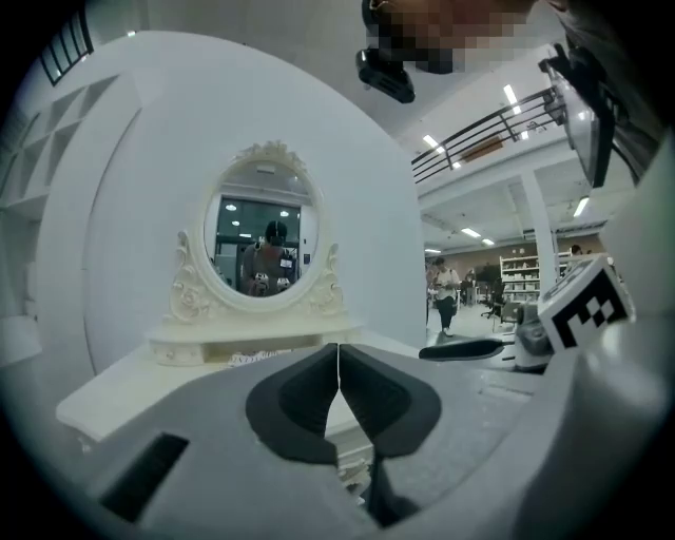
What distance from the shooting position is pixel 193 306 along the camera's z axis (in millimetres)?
416

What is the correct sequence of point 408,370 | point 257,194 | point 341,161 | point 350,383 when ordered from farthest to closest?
point 341,161 > point 257,194 > point 350,383 > point 408,370

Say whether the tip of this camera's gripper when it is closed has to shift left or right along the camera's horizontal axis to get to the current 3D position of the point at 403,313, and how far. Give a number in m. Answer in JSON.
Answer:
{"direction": "right", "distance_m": 0.389}

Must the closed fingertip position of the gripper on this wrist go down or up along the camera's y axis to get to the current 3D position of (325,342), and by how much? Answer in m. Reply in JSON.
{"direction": "down", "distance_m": 0.211}

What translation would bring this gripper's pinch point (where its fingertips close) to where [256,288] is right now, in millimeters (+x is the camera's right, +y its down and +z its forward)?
(-320, 30, 459)

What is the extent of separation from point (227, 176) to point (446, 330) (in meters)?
3.893

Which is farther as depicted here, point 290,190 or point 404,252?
point 404,252

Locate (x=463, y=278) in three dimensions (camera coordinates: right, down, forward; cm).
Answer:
(390.5, 37.8, 419.4)

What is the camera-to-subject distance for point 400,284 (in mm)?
912

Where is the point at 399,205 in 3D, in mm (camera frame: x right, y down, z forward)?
(413, -418, 996)

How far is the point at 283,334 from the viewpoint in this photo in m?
0.459

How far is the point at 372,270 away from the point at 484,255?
17.211 ft

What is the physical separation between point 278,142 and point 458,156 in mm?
3784

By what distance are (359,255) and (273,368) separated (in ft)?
2.386

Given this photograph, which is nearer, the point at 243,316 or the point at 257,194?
the point at 243,316

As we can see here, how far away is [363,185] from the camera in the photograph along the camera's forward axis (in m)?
0.844

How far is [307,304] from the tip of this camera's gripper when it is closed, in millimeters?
534

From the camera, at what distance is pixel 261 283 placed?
1.905ft

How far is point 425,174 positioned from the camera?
325.3 centimetres

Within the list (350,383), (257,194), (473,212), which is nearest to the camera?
(350,383)

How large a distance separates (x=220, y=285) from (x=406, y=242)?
1022mm

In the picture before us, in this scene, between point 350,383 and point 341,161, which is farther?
point 341,161

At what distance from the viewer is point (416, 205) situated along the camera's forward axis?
3.657 feet

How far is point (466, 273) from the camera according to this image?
4132 millimetres

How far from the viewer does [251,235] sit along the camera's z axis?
1.912 ft

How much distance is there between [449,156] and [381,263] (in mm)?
3544

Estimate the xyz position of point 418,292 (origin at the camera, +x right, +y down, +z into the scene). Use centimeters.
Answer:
(54.3, 17.5, 100.3)
